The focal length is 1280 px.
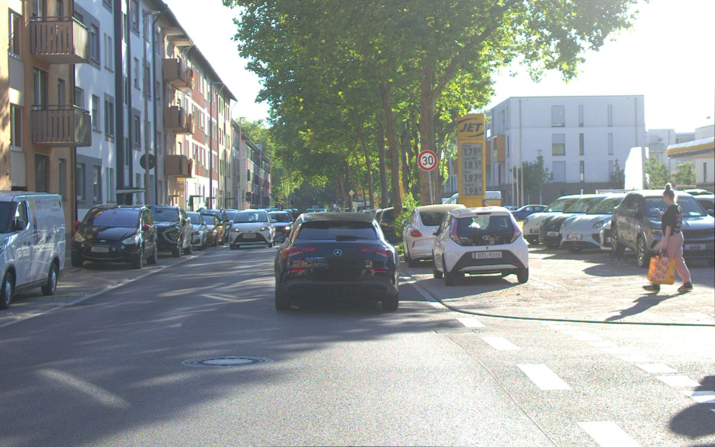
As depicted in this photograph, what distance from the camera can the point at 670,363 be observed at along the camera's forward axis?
11.6 m

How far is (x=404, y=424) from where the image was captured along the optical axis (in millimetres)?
8603

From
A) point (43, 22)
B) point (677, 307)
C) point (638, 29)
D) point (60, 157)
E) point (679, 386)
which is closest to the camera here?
point (679, 386)

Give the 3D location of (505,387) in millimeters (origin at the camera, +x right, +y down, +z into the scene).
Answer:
(1195, 1339, 10173)

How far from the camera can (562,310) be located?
18.4m

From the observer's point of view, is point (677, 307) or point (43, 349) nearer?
point (43, 349)

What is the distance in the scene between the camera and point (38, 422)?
29.2ft

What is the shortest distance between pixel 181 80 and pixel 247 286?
51.2 m

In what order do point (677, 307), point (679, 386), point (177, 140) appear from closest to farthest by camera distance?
point (679, 386) → point (677, 307) → point (177, 140)

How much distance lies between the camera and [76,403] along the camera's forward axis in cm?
972

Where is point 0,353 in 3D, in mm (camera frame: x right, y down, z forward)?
(-3734, 1410, 13430)

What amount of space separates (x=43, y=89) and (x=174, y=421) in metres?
33.4

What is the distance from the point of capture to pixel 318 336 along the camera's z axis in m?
14.7

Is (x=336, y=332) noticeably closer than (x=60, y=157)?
Yes

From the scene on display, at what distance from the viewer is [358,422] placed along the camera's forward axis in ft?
28.5

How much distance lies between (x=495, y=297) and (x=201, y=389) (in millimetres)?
11638

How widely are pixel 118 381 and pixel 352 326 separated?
5.65 meters

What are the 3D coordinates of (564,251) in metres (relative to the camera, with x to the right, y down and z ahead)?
(5.94, 0.92, 36.22)

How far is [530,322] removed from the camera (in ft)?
54.4

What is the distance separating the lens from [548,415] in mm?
9073

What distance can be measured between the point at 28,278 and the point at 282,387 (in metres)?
11.8

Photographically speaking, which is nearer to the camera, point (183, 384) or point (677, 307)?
point (183, 384)

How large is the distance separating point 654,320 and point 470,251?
7967mm
